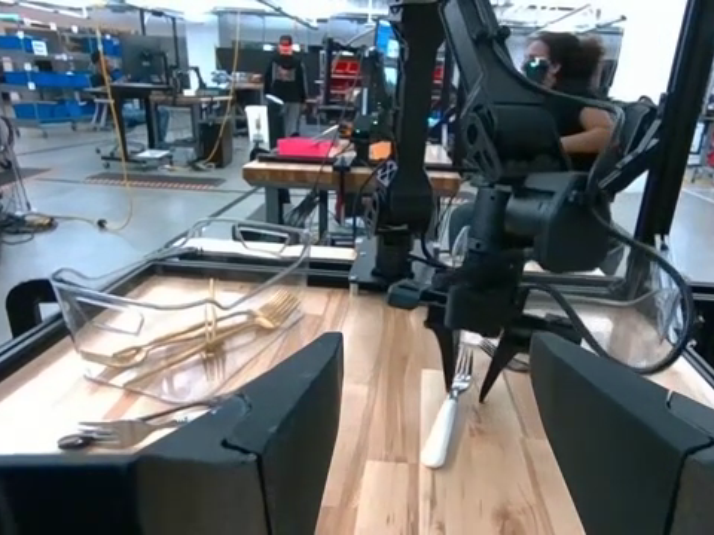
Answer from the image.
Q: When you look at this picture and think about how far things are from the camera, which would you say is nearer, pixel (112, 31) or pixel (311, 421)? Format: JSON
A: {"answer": "pixel (311, 421)"}
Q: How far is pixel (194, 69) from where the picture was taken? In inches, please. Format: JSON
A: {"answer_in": 199.0}
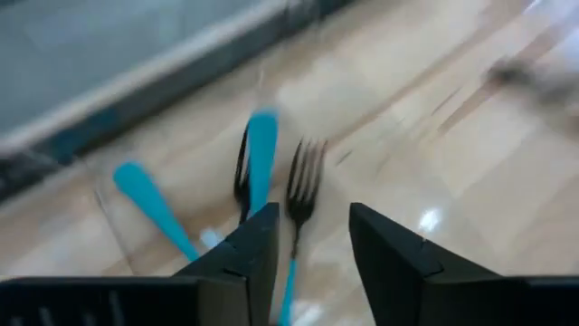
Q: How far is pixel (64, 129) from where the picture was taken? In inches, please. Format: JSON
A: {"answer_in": 7.5}
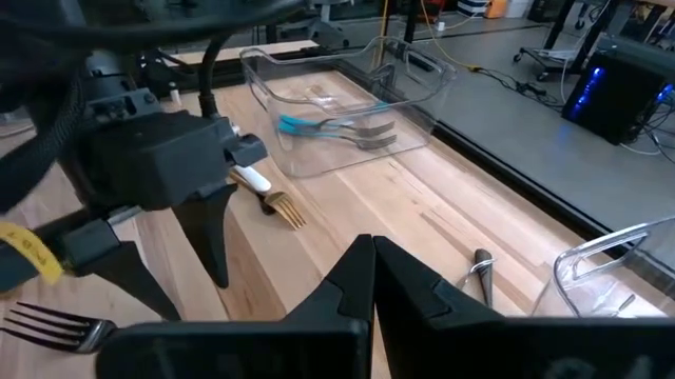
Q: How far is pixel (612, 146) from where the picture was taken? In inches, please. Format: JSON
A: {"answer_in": 93.0}
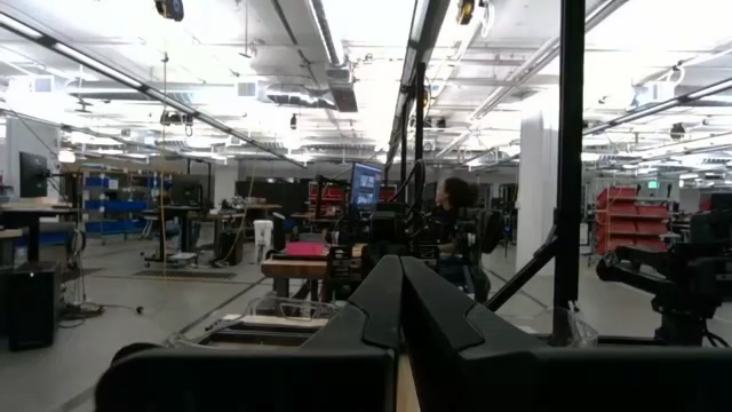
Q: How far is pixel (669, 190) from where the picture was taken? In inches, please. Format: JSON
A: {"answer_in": 207.2}
